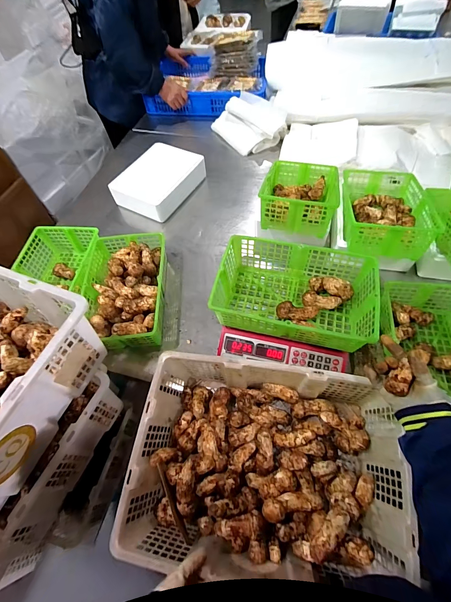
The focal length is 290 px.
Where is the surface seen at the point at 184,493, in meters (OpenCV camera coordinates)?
(-0.073, 0.343, 0.521)

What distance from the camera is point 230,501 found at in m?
0.539

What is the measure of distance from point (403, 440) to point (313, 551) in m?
0.228

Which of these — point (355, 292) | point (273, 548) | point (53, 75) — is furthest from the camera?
point (53, 75)

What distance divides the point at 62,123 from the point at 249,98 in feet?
4.239

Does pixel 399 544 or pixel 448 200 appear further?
pixel 448 200

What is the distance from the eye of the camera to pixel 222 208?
3.496 feet

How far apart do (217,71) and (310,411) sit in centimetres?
156.5

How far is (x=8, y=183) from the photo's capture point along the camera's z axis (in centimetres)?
165.7

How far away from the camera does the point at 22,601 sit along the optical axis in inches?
42.00

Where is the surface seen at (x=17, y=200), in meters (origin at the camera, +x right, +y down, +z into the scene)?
(-1.218, -0.592, 1.713)

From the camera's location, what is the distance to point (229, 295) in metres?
0.731

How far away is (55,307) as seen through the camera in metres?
0.510

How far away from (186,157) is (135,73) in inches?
19.57

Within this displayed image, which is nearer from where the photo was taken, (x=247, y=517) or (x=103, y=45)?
(x=247, y=517)

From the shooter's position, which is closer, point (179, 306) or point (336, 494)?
point (336, 494)

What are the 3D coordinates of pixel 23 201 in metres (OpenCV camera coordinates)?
(-1.212, -0.597, 1.750)

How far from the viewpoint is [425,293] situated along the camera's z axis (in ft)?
2.431

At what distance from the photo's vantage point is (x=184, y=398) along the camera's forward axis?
69.5 centimetres

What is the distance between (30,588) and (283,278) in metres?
1.467

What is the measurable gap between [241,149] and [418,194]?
27.33 inches

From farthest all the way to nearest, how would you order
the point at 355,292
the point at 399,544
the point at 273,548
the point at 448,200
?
the point at 448,200 > the point at 355,292 > the point at 273,548 > the point at 399,544

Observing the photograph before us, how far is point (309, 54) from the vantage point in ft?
4.262
